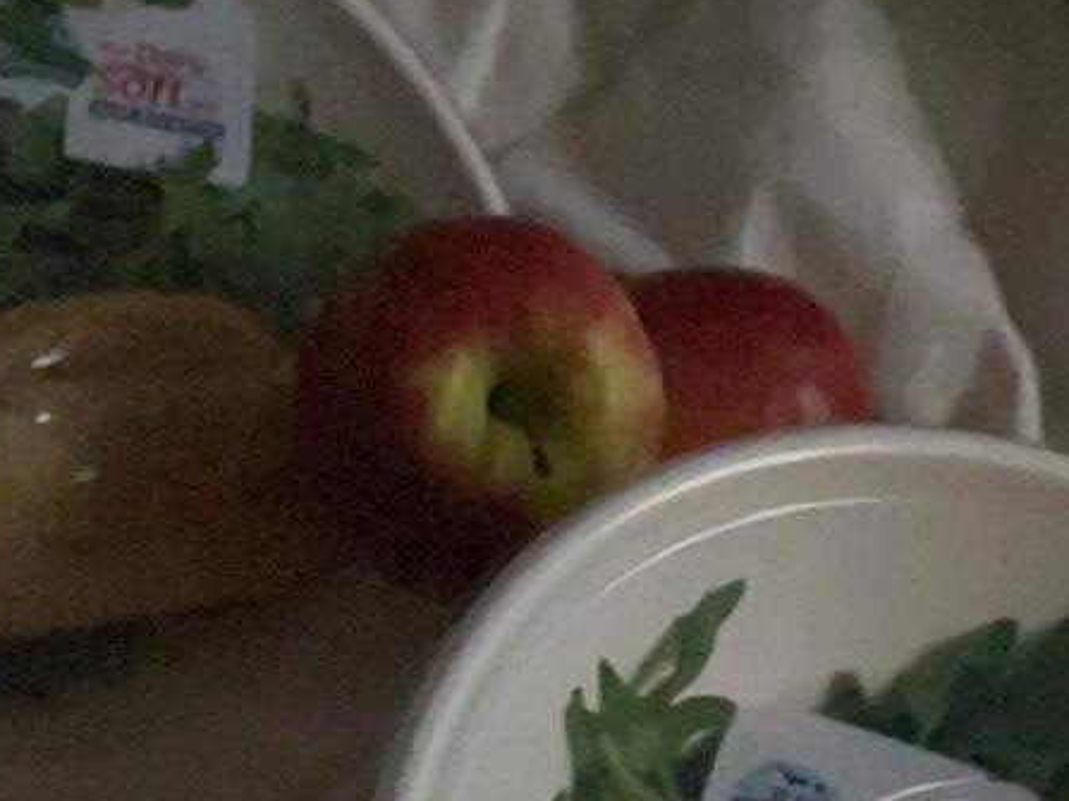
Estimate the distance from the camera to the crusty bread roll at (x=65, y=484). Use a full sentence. The camera's distance to the crusty bread roll at (x=65, y=484) comes out to 768 mm.
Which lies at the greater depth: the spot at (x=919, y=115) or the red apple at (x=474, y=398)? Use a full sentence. Between the spot at (x=919, y=115) and the red apple at (x=474, y=398), the object deeper in the scene is the spot at (x=919, y=115).
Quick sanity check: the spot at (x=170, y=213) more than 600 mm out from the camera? yes
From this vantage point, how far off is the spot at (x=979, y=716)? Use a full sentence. The spot at (x=979, y=716) appears at a camera distance of 710 mm.
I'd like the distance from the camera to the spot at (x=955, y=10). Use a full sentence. Relative to the camera, the spot at (x=955, y=10) sits at a depth of 893 mm.
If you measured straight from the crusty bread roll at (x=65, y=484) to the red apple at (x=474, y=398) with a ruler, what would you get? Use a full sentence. A straight line from the crusty bread roll at (x=65, y=484) to the red apple at (x=474, y=398) would be 95 mm long.
